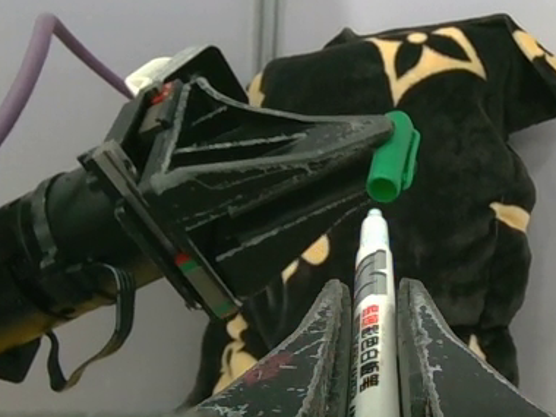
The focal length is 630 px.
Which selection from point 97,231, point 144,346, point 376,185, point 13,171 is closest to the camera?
point 376,185

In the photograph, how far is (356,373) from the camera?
118mm

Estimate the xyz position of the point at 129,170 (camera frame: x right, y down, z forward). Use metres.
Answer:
(-0.050, -0.013, 0.230)

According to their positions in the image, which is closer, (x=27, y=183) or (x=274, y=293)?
(x=274, y=293)

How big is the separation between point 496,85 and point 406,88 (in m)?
0.097

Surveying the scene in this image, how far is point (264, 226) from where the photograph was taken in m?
0.234

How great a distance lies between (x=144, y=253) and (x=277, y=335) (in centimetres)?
35.4

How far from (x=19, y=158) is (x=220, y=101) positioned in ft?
1.570

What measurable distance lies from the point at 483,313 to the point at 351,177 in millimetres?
455

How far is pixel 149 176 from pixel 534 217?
1.988 feet

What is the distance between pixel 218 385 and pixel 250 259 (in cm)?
48.3

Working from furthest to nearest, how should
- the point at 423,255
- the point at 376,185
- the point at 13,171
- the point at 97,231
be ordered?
the point at 13,171, the point at 423,255, the point at 97,231, the point at 376,185

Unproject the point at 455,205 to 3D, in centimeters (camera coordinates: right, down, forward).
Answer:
(18.2, -0.3, 63.0)

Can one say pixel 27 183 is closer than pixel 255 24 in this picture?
Yes

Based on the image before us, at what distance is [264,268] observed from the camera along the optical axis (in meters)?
0.240

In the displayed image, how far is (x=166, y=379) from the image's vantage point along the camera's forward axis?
0.891 metres

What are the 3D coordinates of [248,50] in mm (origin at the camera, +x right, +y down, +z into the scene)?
(-38, -221, 905)

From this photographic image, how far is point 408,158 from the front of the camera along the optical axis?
21.9 centimetres

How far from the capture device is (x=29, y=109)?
692mm

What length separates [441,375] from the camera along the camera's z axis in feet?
0.282

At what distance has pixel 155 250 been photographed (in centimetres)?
23.4

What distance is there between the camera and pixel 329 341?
10.2cm
